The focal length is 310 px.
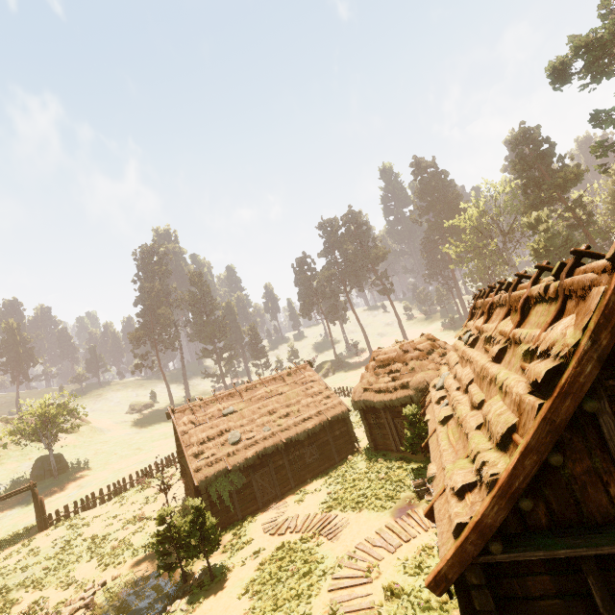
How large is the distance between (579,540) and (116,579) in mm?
22904

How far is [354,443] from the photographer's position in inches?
972

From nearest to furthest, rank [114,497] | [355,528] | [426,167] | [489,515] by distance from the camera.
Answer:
[489,515] < [355,528] < [114,497] < [426,167]

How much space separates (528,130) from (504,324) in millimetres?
47187

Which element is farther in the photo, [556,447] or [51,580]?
[51,580]

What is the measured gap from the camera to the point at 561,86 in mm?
27344

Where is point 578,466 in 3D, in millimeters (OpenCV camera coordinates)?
(4625, 2719, 5258)

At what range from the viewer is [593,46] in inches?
966

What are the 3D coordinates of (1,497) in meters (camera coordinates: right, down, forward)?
(-22.75, 14.11, 22.86)

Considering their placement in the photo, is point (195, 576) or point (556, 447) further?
point (195, 576)

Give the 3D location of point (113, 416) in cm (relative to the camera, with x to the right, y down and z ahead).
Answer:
(-4274, 2407, 6788)

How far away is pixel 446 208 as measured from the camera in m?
70.1

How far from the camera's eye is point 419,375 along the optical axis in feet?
59.4

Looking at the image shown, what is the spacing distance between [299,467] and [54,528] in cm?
1982

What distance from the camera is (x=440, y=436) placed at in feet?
31.1

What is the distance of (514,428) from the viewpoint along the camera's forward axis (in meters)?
5.65

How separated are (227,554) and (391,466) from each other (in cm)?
1021

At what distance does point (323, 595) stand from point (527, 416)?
9.92 metres

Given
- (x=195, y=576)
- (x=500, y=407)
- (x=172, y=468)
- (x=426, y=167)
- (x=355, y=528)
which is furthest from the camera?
(x=426, y=167)

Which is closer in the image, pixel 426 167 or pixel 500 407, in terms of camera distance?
pixel 500 407

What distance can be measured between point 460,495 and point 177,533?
14.5 m

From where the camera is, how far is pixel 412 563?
10516 mm

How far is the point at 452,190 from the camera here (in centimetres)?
7419
